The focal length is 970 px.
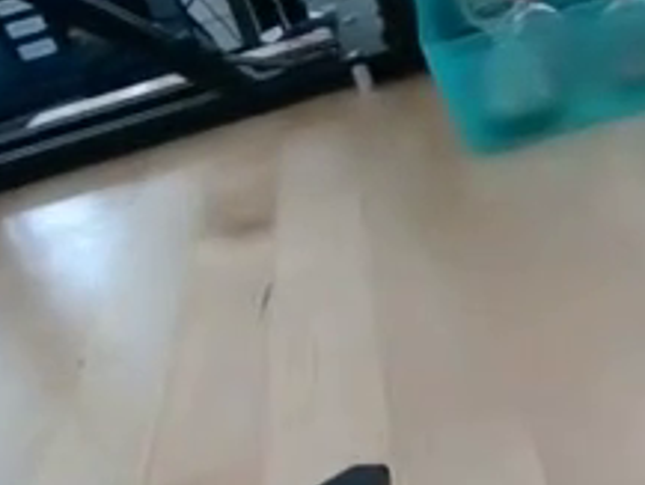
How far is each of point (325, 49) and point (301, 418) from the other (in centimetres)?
41.9

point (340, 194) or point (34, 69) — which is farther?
point (34, 69)

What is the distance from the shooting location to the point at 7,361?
0.512 meters

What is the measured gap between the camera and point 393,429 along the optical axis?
350mm

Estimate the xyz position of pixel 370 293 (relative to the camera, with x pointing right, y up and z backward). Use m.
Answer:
(0.023, -0.023, -0.448)

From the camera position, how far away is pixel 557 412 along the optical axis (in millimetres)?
324

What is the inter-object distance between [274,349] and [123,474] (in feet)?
0.267

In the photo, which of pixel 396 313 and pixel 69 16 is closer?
pixel 396 313

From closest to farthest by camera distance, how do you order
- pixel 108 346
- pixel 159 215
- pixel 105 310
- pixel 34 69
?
pixel 108 346 → pixel 105 310 → pixel 159 215 → pixel 34 69

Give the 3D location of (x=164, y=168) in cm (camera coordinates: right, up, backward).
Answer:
(-9.9, 4.8, -69.5)

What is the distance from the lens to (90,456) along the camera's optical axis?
40.8 cm

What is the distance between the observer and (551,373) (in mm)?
344

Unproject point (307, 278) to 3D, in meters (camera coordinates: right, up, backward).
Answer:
(-0.005, -0.018, -0.481)

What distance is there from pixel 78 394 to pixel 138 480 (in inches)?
3.43

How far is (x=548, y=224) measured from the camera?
444 millimetres

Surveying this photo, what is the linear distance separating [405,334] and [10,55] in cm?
186.6

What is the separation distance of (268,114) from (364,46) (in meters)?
0.084

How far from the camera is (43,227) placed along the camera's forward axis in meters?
0.669

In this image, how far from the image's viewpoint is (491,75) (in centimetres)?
52.3

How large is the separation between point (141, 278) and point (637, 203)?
265mm

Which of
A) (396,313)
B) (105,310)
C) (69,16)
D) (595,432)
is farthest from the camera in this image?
(69,16)

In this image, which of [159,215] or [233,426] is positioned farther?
[159,215]

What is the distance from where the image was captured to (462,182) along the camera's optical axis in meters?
0.520
